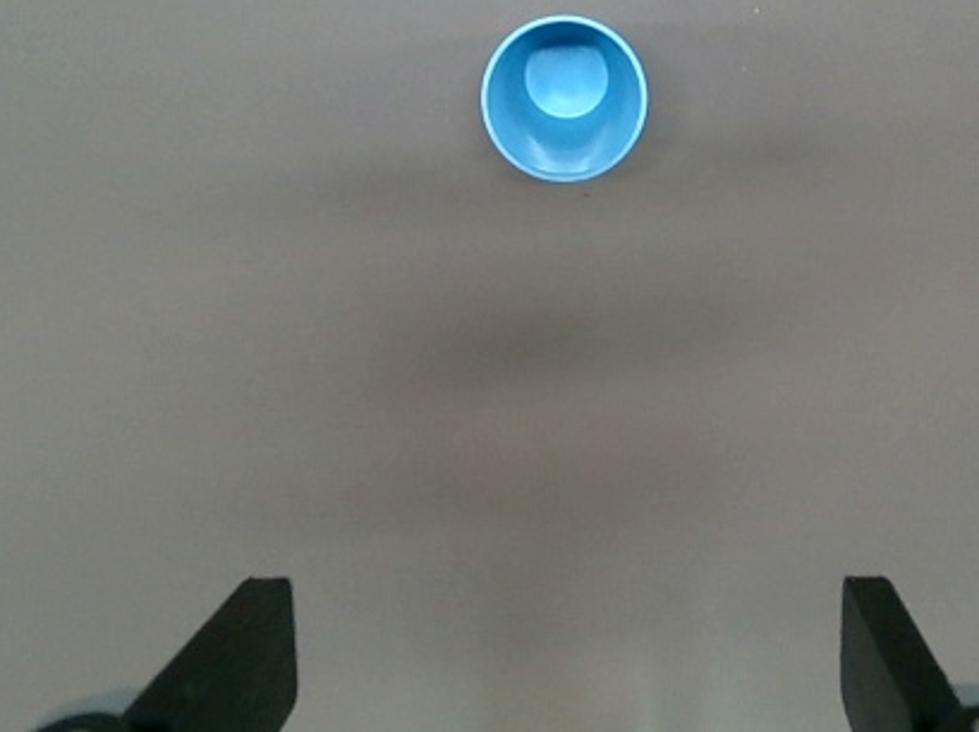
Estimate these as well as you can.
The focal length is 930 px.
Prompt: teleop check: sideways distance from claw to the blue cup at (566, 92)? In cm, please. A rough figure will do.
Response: Left 3 centimeters.

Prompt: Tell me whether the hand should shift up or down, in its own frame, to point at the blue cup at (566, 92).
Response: Up.

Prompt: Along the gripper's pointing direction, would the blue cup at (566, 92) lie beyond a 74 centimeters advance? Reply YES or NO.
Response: NO.

